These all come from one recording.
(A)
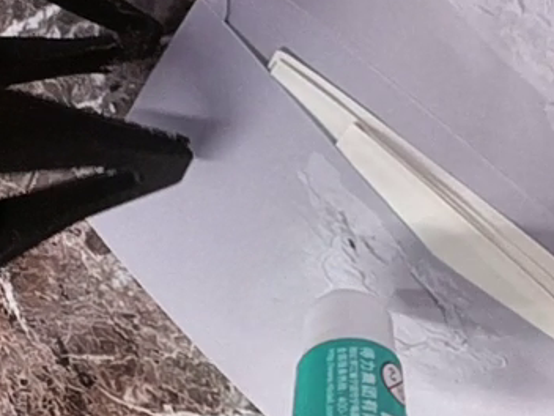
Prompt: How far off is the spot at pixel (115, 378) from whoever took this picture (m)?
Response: In camera coordinates, the spot at pixel (115, 378) has a depth of 0.212 m.

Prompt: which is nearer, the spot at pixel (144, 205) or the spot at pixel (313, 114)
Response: Comparing the spot at pixel (144, 205) and the spot at pixel (313, 114), the smaller distance from the camera belongs to the spot at pixel (313, 114).

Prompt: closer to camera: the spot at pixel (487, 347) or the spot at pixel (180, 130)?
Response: Of the two, the spot at pixel (487, 347) and the spot at pixel (180, 130), the one nearest the camera is the spot at pixel (487, 347).

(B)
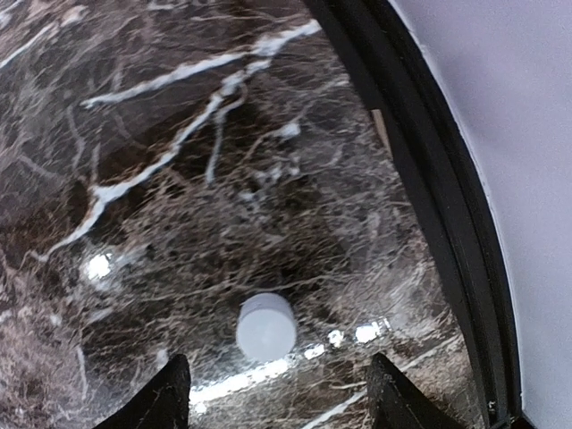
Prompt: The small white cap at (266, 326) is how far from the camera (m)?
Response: From the lens, the small white cap at (266, 326) is about 0.113 m away.

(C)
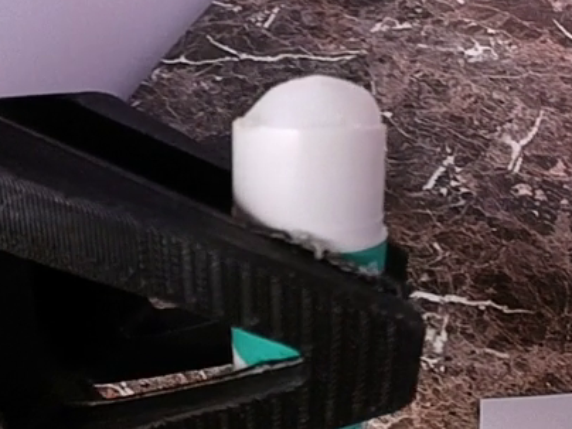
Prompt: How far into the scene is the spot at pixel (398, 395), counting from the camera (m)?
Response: The z-distance from the camera to the spot at pixel (398, 395) is 0.061 m.

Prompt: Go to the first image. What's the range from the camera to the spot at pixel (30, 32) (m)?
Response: The estimated depth of the spot at pixel (30, 32) from the camera is 0.216 m.

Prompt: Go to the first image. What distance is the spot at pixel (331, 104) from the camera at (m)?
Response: The distance between the camera and the spot at pixel (331, 104) comes out to 0.143 m.

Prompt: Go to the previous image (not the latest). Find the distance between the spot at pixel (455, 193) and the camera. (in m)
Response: The spot at pixel (455, 193) sits 0.145 m from the camera.

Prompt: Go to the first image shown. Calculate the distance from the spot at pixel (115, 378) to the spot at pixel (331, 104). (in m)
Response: Between the spot at pixel (115, 378) and the spot at pixel (331, 104), the distance is 0.145 m.

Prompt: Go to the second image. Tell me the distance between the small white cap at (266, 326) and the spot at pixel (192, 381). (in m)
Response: Measured in 3D, the distance from the small white cap at (266, 326) to the spot at pixel (192, 381) is 0.064 m.

